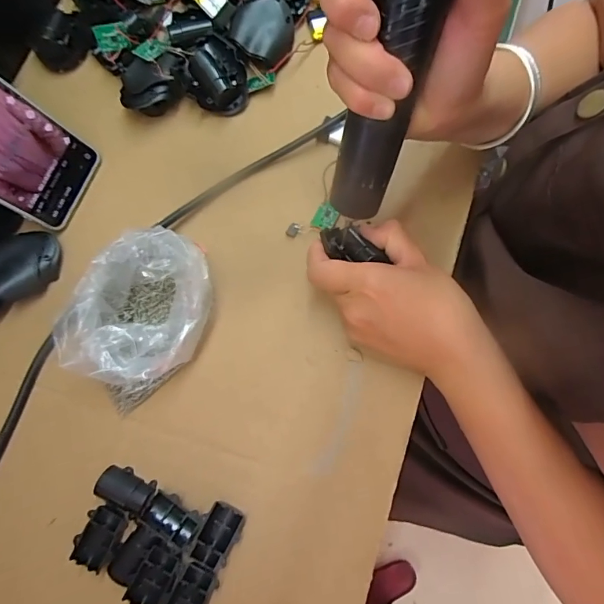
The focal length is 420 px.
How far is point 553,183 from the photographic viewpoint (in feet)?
0.757

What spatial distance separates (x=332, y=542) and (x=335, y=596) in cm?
3.1

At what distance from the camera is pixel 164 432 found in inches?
12.22

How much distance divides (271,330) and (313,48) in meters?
0.262

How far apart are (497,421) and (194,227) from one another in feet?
0.884

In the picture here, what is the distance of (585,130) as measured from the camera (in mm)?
233

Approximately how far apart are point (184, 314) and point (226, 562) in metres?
0.169

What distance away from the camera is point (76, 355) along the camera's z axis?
0.968 feet

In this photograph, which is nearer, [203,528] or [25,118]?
[203,528]

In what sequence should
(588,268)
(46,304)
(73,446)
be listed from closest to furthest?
(588,268)
(73,446)
(46,304)

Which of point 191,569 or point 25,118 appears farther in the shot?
point 25,118

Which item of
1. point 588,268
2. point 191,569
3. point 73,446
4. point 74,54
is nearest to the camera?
point 588,268

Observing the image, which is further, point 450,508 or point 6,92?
point 450,508

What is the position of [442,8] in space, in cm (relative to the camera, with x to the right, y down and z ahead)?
(6.3, -13.0, 18.7)

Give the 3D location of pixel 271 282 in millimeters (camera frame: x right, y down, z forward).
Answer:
(-23, -14, 332)

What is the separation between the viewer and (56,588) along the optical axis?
0.286 m

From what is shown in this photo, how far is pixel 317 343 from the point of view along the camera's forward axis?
1.048ft

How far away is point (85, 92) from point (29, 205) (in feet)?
0.416

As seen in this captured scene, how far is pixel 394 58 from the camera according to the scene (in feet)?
0.641

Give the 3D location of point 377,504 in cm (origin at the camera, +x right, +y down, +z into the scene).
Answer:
(5.3, 14.1, 28.4)

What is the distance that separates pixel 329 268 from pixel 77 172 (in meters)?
0.235

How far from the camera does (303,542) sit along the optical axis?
0.279 metres

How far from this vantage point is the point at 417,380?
304 mm
